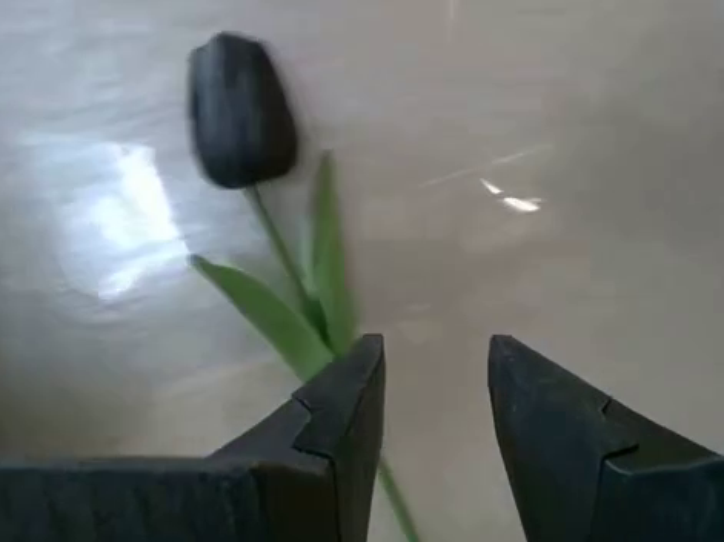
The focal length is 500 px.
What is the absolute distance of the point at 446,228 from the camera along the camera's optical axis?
0.190 meters

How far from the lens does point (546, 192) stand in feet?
0.630

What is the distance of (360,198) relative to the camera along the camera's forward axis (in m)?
0.186

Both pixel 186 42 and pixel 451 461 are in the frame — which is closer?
pixel 186 42

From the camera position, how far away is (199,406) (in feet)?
0.621

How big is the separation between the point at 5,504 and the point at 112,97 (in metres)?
0.167

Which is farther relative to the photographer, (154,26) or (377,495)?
(377,495)

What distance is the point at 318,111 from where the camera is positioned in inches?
7.11

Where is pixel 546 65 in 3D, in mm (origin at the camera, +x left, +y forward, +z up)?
(-71, 186, 79)

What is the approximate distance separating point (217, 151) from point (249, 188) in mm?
18

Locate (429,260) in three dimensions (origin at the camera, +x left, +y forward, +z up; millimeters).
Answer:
(-26, 191, 4)

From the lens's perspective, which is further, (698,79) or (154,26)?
(698,79)

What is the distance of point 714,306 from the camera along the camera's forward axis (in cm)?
20.5

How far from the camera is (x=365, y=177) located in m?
0.185

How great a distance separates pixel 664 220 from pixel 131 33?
213 millimetres

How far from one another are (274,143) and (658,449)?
14.5 cm

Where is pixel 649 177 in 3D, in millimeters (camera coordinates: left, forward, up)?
(-118, 196, 38)

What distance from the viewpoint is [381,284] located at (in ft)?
0.624

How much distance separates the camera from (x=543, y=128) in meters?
0.189

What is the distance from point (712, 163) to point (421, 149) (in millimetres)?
125

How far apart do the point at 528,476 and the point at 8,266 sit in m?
0.180
